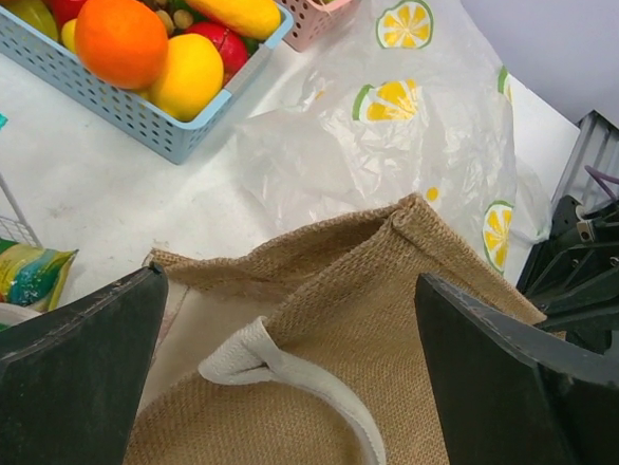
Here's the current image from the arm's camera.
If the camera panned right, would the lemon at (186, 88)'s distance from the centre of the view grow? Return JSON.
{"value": "yes"}
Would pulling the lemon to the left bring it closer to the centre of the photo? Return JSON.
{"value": "no"}
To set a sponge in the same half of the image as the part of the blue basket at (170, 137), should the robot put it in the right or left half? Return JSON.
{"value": "left"}
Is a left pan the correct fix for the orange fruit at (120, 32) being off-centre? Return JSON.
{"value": "yes"}
